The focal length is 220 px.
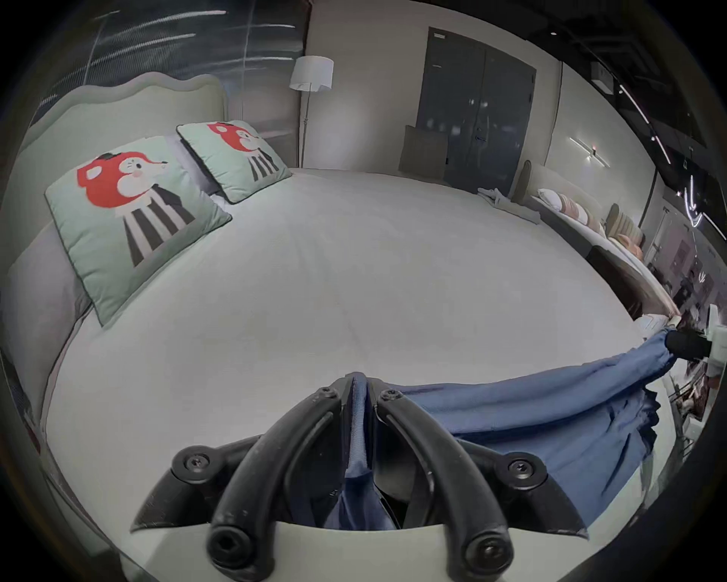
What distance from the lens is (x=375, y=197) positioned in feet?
2.288

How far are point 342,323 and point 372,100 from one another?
265.0 centimetres

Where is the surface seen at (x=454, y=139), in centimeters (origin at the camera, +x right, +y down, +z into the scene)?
(108.2, -182.1, 203.2)

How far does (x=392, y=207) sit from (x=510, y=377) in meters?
0.564

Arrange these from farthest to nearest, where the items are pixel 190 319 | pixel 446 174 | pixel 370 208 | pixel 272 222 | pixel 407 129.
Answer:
1. pixel 446 174
2. pixel 407 129
3. pixel 370 208
4. pixel 272 222
5. pixel 190 319

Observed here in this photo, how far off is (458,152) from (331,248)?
2.656 metres

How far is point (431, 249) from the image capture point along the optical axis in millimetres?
451

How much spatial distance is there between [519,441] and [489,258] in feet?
1.379

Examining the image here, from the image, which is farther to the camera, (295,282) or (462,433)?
(295,282)

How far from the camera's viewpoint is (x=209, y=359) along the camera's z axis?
0.208 meters

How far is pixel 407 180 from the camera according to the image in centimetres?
99.1

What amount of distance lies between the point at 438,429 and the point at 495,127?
3.155m

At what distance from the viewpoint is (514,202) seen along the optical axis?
236.6cm

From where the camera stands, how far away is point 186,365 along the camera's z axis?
0.195 metres

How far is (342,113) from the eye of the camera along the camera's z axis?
1.891 metres

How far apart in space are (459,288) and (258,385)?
33.9 centimetres

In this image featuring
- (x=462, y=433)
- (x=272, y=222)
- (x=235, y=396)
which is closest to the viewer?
(x=462, y=433)

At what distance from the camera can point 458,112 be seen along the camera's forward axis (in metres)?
1.802

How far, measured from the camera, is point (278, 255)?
378 mm

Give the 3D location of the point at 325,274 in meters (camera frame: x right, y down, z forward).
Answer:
(-0.064, -0.026, 0.349)

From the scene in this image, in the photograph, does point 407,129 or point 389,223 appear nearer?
point 389,223

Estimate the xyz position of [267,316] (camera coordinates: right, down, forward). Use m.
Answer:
(-0.130, 0.036, 0.269)
